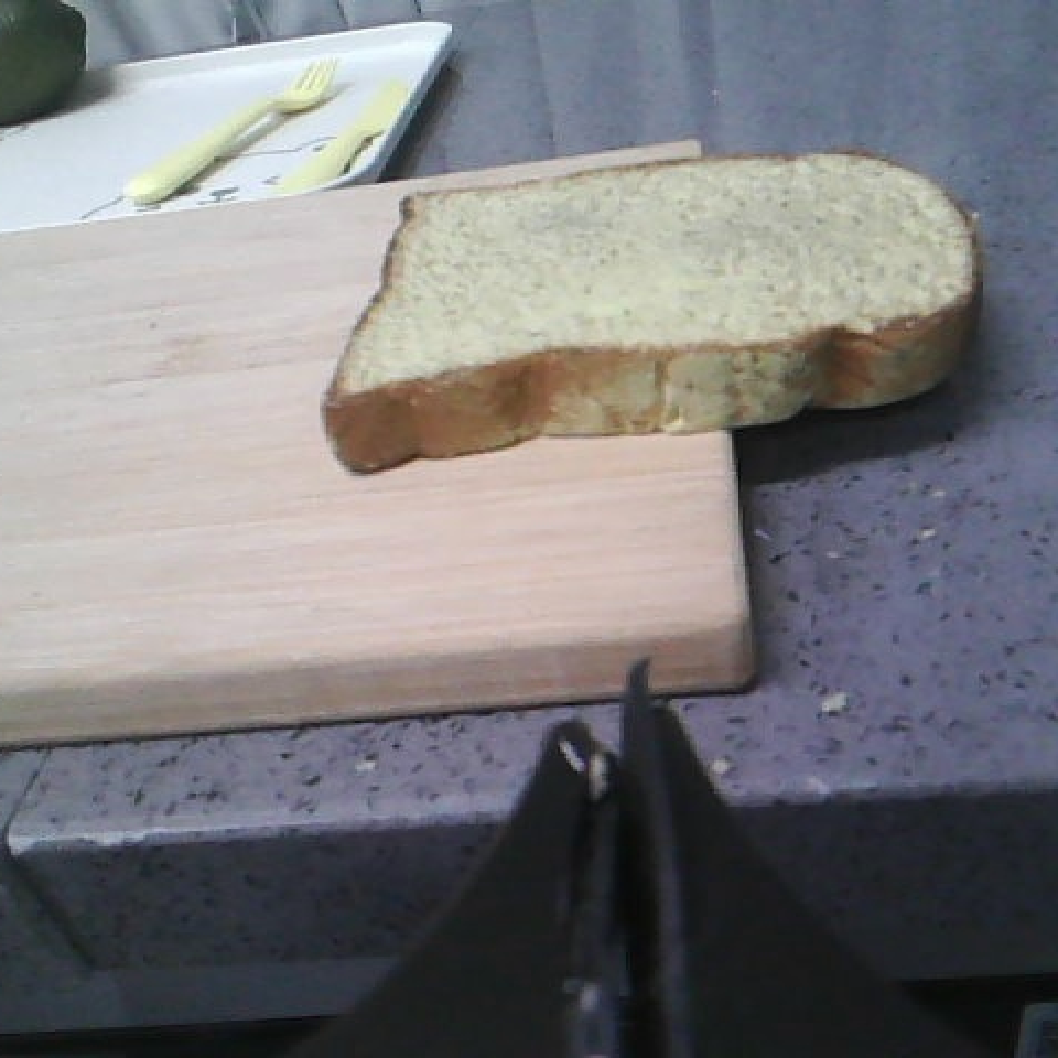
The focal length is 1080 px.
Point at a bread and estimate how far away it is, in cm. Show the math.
Location: (657, 287)
Endpoints: (352, 336), (978, 261)
Apparent size = √((978 − 352)² + (336 − 261)²) = 630 px
Real size ≈ 13.9 cm
Distance from the camera = focal length × real size / apparent size = 1080 × 13.9 / 630 = 23.8 cm
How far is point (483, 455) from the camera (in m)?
0.229
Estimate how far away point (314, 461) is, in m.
0.236
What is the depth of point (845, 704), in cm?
17.9
